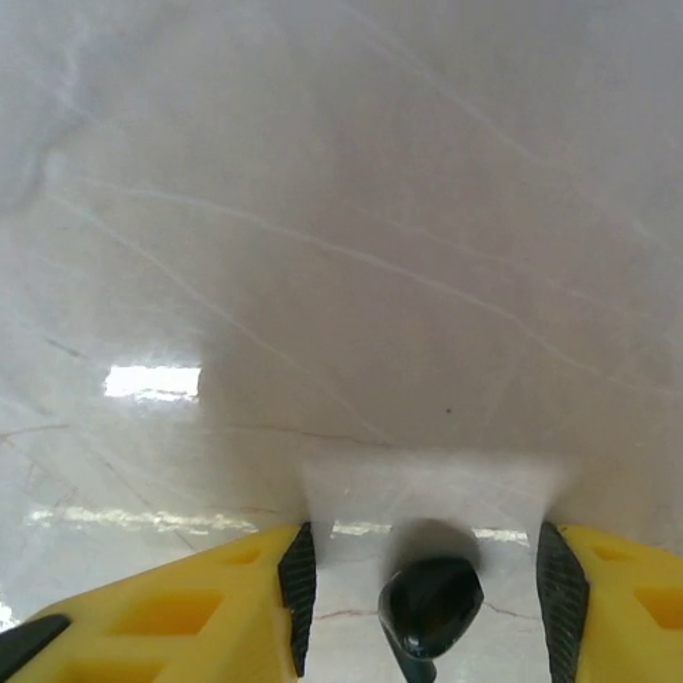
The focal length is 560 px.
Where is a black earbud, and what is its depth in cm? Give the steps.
Location: (431, 601)
Edges: (384, 586), (460, 636)
Size in the image = √((460 − 384)² + (636 − 586)²) = 91 px
Real size ≈ 1.4 cm
Distance = focal length × real size / size in the image = 560 × 1.4 / 91 = 8.6 cm
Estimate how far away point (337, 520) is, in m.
0.09
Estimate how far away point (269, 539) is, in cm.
8.3
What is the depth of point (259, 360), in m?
0.08
